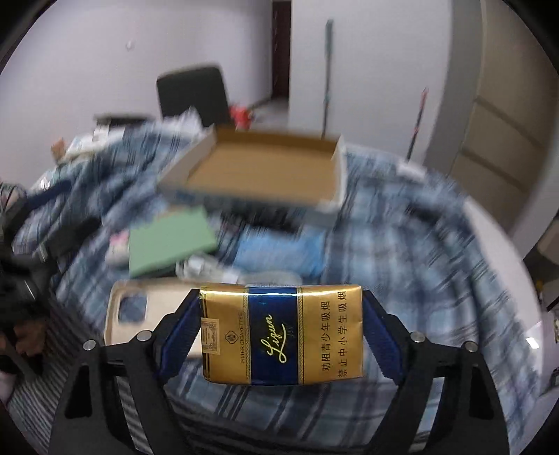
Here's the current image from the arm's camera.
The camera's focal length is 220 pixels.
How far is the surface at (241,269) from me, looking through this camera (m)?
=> 0.197 m.
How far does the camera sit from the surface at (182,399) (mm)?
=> 122 mm.
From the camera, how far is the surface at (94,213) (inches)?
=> 9.8 in.
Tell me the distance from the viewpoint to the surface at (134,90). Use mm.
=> 1179 mm.
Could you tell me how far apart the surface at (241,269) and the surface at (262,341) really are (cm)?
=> 10.7 cm.
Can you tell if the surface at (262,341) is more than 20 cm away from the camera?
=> No.
